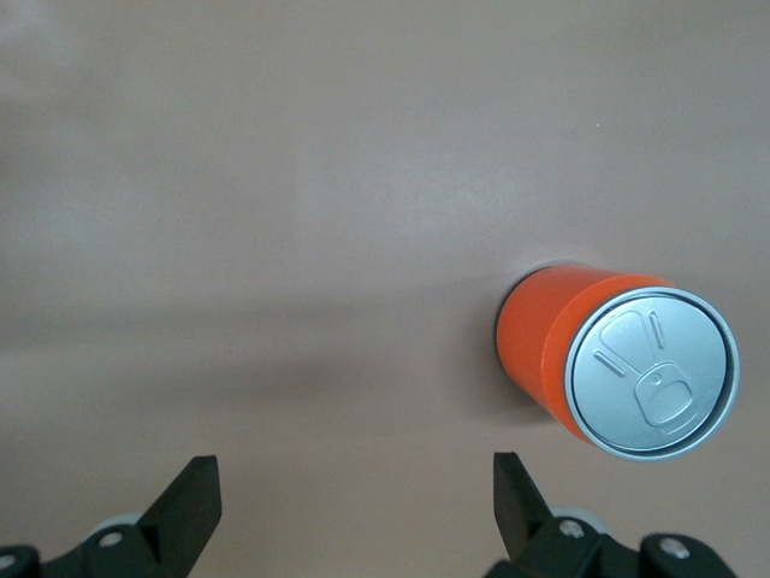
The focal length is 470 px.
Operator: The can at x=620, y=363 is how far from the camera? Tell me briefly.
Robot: Looks like 42.3 centimeters.
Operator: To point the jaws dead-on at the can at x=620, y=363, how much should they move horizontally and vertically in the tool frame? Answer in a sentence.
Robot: Go 22.5 centimeters to the right and 3.6 centimeters down.
